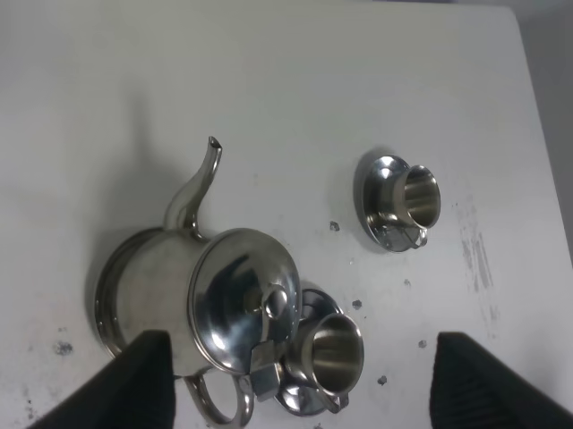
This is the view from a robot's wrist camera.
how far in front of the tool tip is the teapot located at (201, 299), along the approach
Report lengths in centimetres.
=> Roughly 12.1 cm
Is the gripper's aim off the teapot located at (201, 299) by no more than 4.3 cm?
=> No
